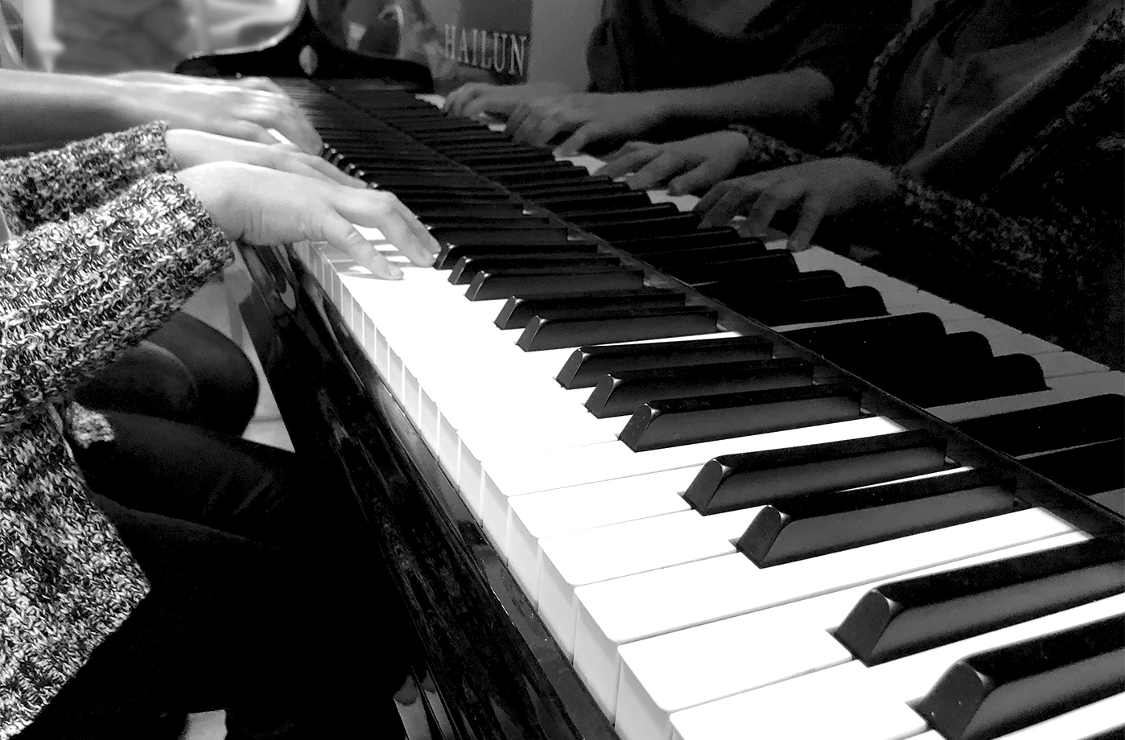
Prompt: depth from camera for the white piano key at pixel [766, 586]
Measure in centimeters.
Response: about 29.3 cm

